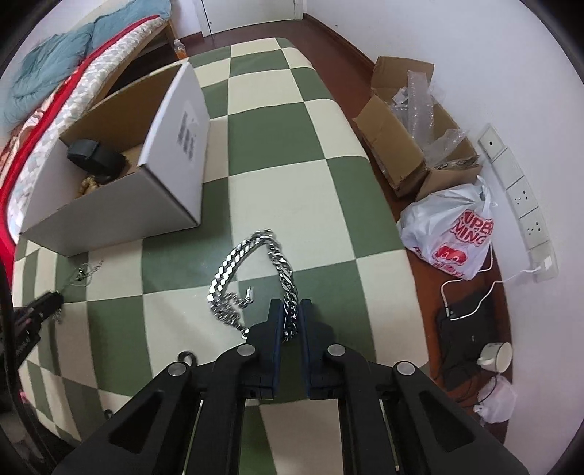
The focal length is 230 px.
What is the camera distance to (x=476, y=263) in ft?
1.503

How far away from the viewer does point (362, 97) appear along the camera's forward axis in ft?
2.678

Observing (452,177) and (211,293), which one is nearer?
(211,293)

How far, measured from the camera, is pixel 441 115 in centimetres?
52.0

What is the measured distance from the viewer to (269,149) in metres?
0.167

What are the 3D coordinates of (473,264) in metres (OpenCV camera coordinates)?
(0.497, 0.043, 0.458)

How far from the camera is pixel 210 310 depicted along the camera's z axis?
132 mm

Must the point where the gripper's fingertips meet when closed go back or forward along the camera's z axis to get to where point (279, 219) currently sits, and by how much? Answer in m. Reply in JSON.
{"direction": "forward", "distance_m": 0.019}

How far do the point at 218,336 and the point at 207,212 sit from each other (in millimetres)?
86

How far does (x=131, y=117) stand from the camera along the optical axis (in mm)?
149

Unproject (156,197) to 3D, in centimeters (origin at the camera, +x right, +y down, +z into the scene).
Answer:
(-7.4, -2.8, 10.6)

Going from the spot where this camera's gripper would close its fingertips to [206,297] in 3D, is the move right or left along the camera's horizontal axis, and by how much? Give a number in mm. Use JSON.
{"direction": "left", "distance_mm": 55}

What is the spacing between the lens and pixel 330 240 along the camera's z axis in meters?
0.142

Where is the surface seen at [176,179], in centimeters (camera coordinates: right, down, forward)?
(-6.5, -4.0, 11.3)

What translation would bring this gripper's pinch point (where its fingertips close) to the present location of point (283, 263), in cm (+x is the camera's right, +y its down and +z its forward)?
(-0.5, -2.7, 0.9)

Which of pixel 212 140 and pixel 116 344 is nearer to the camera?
pixel 116 344

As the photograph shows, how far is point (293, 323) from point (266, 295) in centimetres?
2.4

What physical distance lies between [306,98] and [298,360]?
0.226 m

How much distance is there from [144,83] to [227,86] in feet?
0.350

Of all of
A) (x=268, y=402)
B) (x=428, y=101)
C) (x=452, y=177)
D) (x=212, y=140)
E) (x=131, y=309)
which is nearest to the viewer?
(x=268, y=402)

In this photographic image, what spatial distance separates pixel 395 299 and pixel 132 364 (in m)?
0.192

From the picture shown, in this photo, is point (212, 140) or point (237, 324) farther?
point (212, 140)

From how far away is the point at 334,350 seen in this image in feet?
0.239

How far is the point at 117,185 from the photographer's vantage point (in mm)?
87

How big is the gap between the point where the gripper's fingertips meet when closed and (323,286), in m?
0.024

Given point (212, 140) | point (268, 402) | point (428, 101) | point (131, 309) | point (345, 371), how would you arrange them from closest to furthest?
1. point (345, 371)
2. point (268, 402)
3. point (131, 309)
4. point (212, 140)
5. point (428, 101)

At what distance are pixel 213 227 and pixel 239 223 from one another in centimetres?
1.9
